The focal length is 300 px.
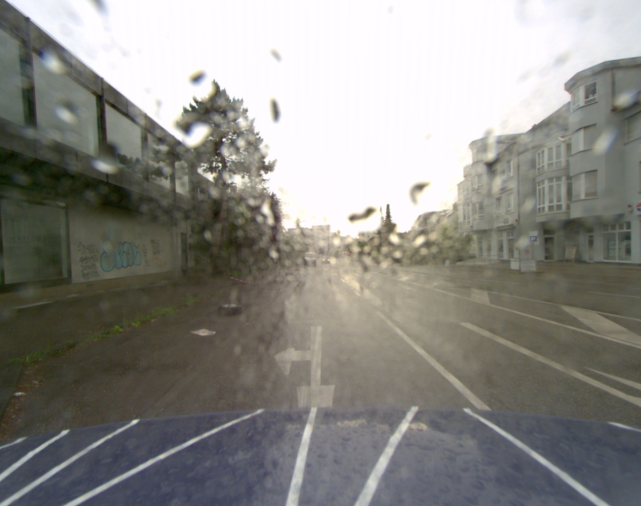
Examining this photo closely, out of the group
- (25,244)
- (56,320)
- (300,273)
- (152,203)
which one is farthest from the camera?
(300,273)

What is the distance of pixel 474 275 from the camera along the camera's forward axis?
65.3 ft

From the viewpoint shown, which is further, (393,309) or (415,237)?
(415,237)

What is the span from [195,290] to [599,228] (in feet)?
83.1

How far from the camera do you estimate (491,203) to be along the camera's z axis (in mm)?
29301

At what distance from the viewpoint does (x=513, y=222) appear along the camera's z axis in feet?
82.2

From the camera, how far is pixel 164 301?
10.0 m

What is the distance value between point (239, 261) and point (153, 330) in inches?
705

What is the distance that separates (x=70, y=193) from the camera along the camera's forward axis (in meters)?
8.81

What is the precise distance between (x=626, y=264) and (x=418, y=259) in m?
23.0

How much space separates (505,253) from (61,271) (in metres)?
30.7

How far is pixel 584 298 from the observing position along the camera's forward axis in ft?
31.3

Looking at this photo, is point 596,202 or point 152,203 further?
point 596,202

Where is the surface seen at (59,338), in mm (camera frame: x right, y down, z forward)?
(-5103, 1673, 5682)

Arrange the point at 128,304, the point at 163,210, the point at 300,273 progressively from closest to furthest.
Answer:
the point at 128,304, the point at 163,210, the point at 300,273

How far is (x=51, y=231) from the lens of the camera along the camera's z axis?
11.1 m

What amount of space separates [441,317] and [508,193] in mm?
23920

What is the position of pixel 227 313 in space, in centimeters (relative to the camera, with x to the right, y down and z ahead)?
(-236, 154, 749)

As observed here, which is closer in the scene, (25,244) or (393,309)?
(393,309)

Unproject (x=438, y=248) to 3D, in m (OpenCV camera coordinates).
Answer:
(19.40, -0.65, 49.40)

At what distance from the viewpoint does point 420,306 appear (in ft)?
30.0

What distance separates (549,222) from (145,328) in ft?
86.4

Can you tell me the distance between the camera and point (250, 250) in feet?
86.2
